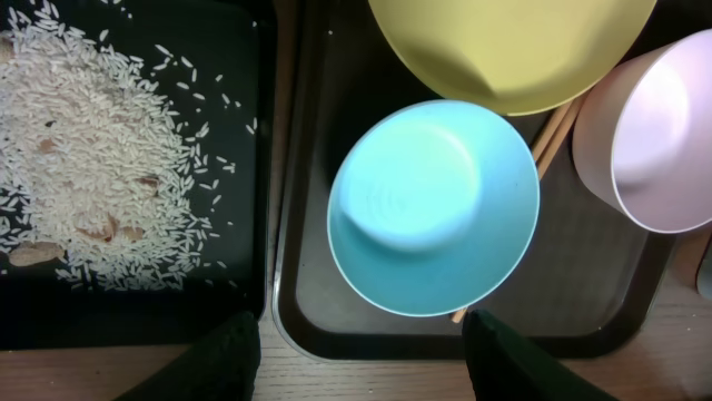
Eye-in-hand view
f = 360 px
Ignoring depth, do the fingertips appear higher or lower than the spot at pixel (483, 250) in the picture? lower
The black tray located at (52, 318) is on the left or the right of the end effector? left
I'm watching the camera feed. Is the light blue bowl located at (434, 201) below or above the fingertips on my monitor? above
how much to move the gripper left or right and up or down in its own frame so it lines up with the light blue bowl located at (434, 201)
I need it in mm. right by 50 mm / down by 33 mm
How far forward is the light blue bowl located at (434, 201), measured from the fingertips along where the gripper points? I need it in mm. 144 mm
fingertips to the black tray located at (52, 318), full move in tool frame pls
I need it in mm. left by 174 mm / down by 77 mm / forward by 82 mm
